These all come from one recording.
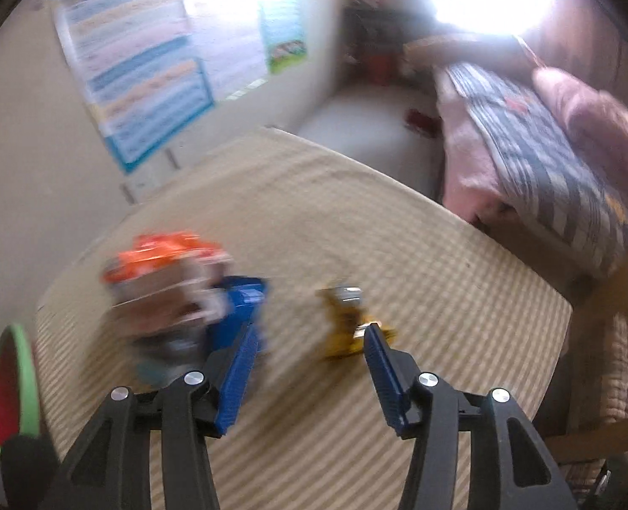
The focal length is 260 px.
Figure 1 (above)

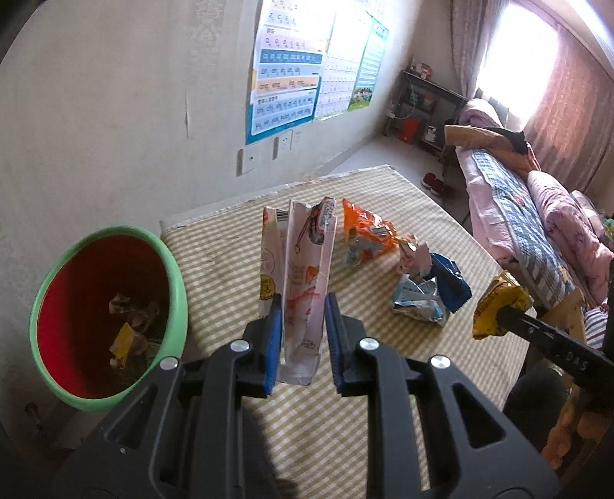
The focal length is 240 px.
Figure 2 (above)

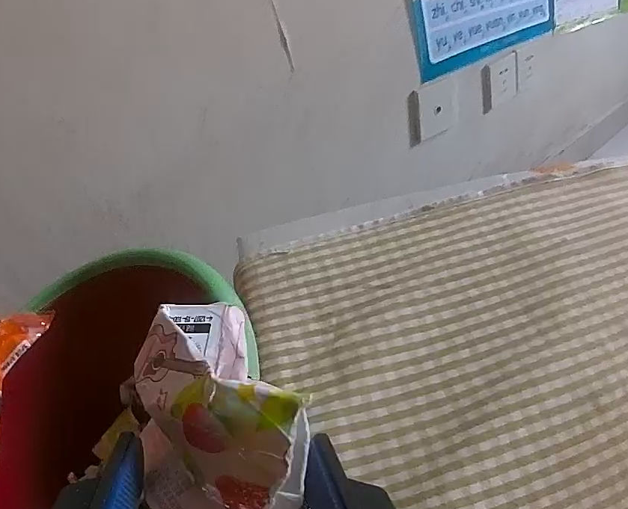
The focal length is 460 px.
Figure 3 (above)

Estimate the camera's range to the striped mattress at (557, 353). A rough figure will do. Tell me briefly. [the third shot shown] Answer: It's about 10 in away.
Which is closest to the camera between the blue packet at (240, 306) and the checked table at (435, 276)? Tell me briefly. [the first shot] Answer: The blue packet sits closer.
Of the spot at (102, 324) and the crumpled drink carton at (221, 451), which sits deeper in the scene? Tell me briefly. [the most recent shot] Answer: The spot at (102, 324), it's more distant.
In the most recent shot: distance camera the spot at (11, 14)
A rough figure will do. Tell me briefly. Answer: Depth: 12 in.
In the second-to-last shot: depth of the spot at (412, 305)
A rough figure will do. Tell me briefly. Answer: Close to 10 in.
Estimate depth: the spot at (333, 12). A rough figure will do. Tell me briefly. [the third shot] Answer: That's 19 in.
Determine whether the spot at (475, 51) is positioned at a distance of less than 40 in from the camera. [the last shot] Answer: yes
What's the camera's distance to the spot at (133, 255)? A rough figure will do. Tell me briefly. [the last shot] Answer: Depth: 13 in.
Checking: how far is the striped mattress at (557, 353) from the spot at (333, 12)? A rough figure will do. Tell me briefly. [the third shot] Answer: Just about 17 in.
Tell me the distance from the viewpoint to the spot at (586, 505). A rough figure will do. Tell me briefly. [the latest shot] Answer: I'd estimate 7 in.
